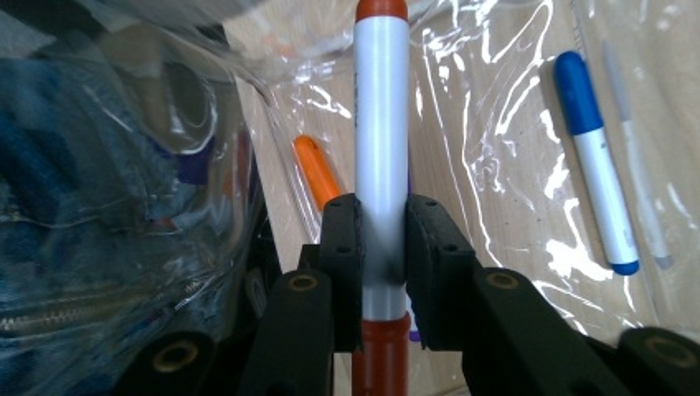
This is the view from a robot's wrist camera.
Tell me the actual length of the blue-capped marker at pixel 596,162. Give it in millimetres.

Approximately 134 millimetres.

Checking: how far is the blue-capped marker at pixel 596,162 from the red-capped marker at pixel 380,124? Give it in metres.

Approximately 0.162 metres.

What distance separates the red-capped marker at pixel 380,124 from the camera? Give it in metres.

Somewhere near 0.110 metres.

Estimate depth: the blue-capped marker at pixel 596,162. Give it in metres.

Looks like 0.204 metres.

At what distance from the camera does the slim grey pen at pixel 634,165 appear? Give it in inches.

The depth is 8.5 inches.

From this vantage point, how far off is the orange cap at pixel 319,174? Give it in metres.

It's 0.217 metres away.

